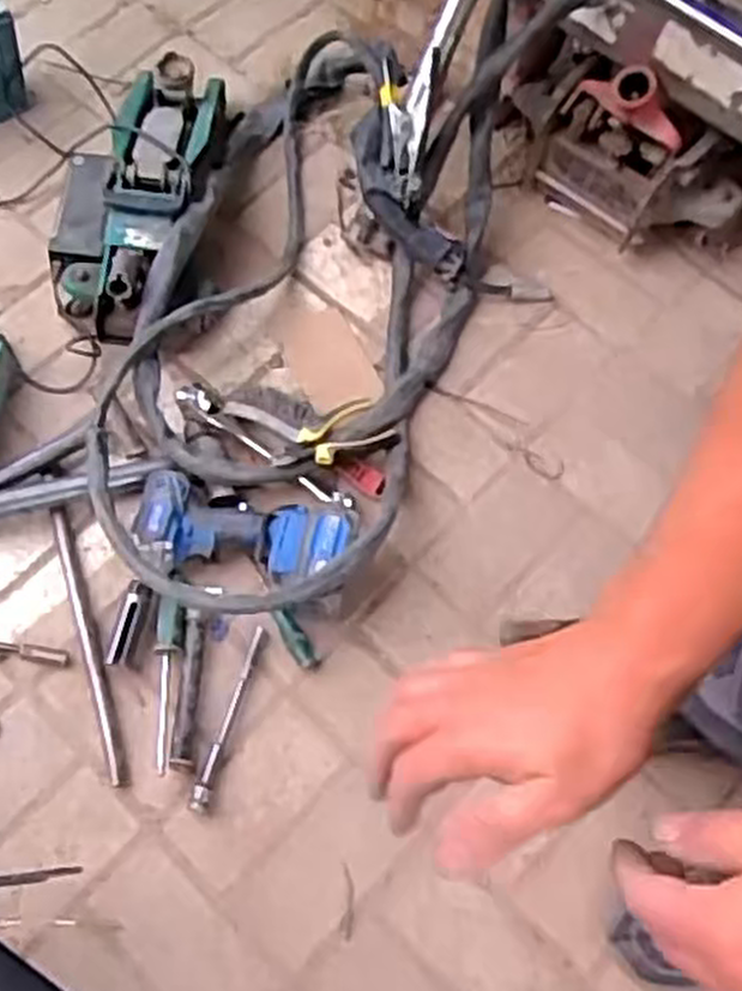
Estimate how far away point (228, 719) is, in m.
0.988
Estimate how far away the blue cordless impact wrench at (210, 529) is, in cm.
103.7
